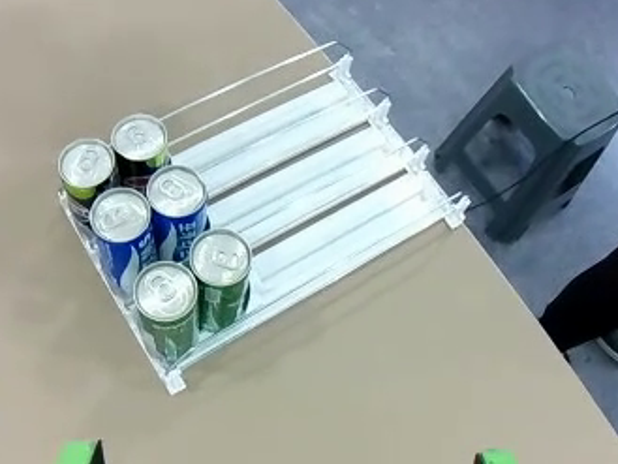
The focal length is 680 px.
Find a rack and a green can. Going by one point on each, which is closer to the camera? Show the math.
Rack: pixel (312, 177), depth ≈ 74.7 cm
Green can: pixel (222, 258), depth ≈ 55.2 cm
Comparison: 55.2 < 74.7
Closer: green can
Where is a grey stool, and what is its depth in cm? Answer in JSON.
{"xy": [551, 96], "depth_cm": 146.5}
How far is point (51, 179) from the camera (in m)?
0.720
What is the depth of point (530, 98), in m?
1.452
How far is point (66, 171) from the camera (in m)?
0.587
